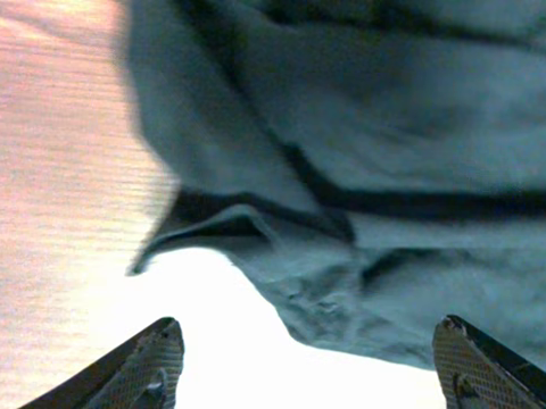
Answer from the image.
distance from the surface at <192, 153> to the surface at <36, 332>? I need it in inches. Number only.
4.7
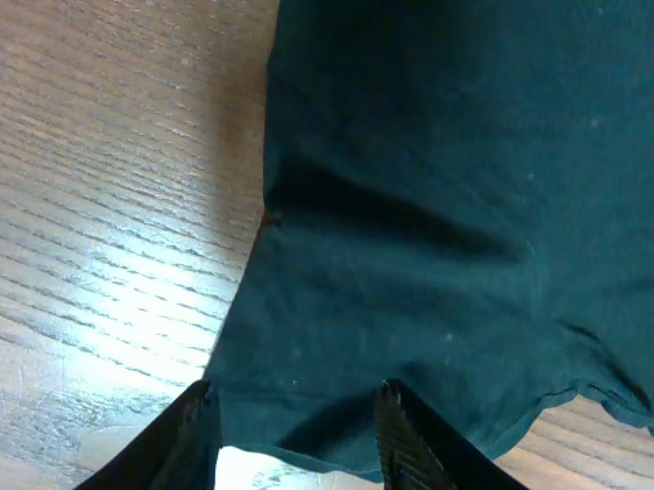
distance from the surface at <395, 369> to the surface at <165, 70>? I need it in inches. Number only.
5.7
